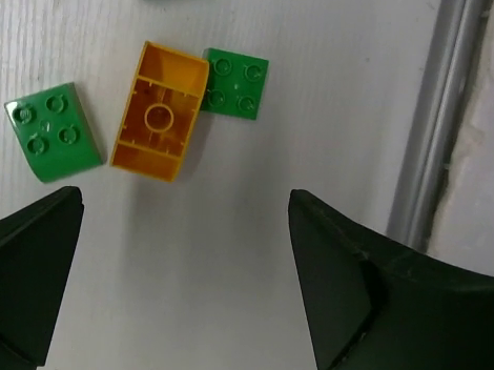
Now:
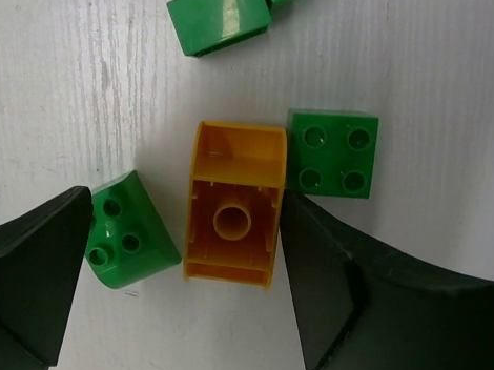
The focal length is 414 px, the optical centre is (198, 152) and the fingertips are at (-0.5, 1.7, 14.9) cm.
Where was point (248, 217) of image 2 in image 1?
[172, 116]
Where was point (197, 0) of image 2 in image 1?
out of view
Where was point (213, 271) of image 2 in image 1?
[136, 157]
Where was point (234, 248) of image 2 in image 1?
[156, 139]
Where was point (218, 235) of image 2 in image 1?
[146, 127]
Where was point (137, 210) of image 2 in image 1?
[73, 114]
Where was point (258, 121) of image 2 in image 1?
[183, 51]
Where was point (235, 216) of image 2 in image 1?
[162, 114]
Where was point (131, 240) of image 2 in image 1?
[67, 134]
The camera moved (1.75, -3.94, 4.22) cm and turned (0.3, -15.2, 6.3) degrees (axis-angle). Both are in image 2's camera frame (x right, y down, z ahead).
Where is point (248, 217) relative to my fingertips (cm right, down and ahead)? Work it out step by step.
Same point in image 1: (172, 116)
Lens distortion: small
Corrected for the turn = (172, 116) rotated by (-0.3, 15.2, -6.3) degrees = (279, 115)
Disparity in y = 115 - 217 = -102 px
Pixels from centre = 115 - 152 = -37 px
Depth = (focal length · move down - pixels from centre · move ahead) / disparity = (414 · (-3.94) - (-37) · 4.22) / (-102) = (-1631.16 - (-156.14)) / (-102) = -1475.02 / (-102) = 14.5 cm
Right of the camera = (x - centre x) · depth / focal length = (248 - 198) · 14.5 / 414 = 1.8 cm
Down from the camera = (y - centre y) · depth / focal length = (217 - 152) · 14.5 / 414 = 2.3 cm
Offset = (right, down, depth) - fingertips = (1.8, 2.3, 14.5) - (-0.5, 1.7, 14.9) = (2.3, 0.6, -0.4) cm
Is that point where the fingertips would close? maybe
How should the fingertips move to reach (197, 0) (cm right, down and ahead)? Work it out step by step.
Same point in image 1: out of view, so can't triangulate
Depth ≈ 13.8 cm
Right of the camera = (x - centre x) · depth / focal length = (197 - 198) · 13.8 / 414 = 0.0 cm
Down from the camera = (y - centre y) · depth / focal length = (0 - 152) · 13.8 / 414 = -5.1 cm
Offset = (right, down, depth) - fingertips = (0.0, -5.1, 13.8) - (-0.5, 1.7, 14.9) = (0.5, -6.8, -1.1) cm
Is that point where the fingertips would close? no
